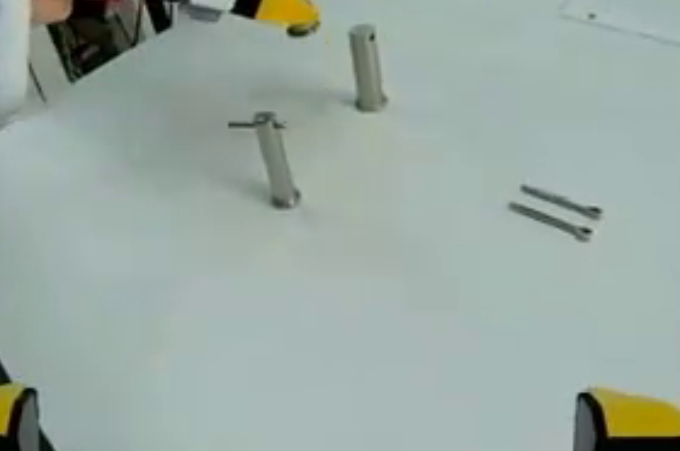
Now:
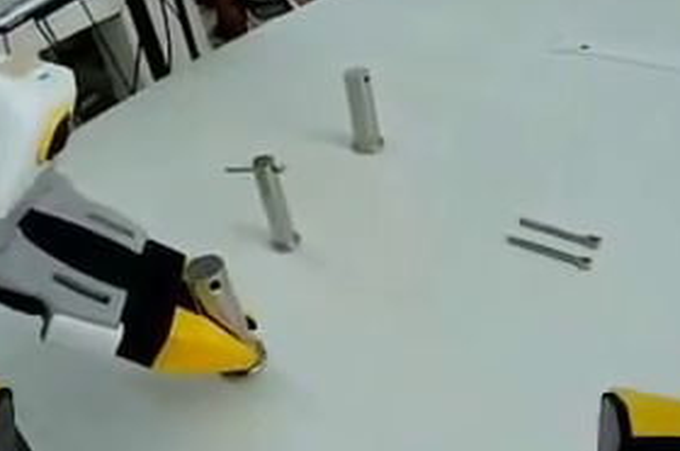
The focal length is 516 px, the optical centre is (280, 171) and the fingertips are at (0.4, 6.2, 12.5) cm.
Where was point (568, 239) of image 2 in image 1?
[569, 208]
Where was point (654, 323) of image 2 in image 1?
[650, 302]
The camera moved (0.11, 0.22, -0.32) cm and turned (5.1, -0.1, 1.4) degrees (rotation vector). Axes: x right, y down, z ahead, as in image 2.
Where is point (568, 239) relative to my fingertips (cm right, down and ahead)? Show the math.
Same point in image 1: (569, 208)
Lens distortion: too large to triangulate
Depth by eye ≈ 26.5 cm
Right of the camera ≈ 16.7 cm
Down from the camera ≈ 3.9 cm
Offset = (right, down, depth) - fingertips = (16.7, 3.9, 26.5) - (0.4, 6.2, 12.5) = (16.3, -2.3, 14.0) cm
Would closing now pinch that exact spot? no
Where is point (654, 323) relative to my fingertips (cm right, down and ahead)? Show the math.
Same point in image 1: (650, 302)
Lens distortion: too large to triangulate
Depth by eye ≈ 19.8 cm
Right of the camera ≈ 18.5 cm
Down from the camera ≈ 7.6 cm
Offset = (right, down, depth) - fingertips = (18.5, 7.6, 19.8) - (0.4, 6.2, 12.5) = (18.1, 1.4, 7.3) cm
Would closing now pinch that exact spot? no
